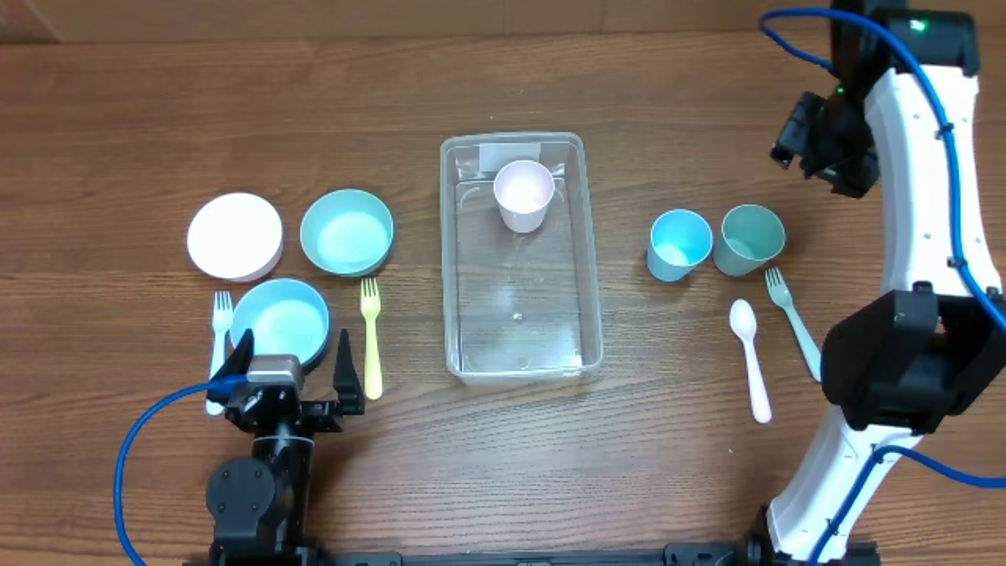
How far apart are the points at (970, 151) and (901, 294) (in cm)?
12.9
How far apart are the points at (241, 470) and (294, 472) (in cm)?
8.3
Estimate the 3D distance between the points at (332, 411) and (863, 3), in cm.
60.7
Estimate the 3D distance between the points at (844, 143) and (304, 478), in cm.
59.8
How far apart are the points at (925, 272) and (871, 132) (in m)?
0.214
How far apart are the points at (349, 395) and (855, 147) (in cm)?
54.0
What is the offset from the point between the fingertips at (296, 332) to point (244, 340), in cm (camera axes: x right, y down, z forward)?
-4.8, 0.7, -1.8
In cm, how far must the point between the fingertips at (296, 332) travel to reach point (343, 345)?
6.0
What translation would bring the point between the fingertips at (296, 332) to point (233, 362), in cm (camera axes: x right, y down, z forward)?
-5.1, 2.7, -4.1
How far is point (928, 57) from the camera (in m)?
0.533
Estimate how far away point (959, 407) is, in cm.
52.4
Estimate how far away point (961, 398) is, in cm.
52.1
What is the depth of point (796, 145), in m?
0.720
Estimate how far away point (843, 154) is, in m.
0.690
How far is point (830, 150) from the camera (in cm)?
69.1
